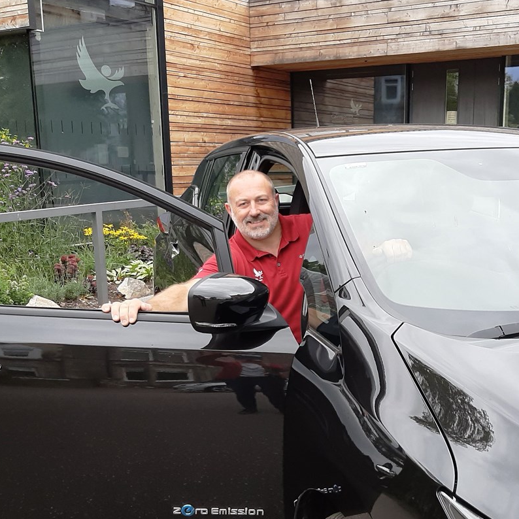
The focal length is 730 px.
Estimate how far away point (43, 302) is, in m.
5.74
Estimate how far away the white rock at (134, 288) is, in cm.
761.7
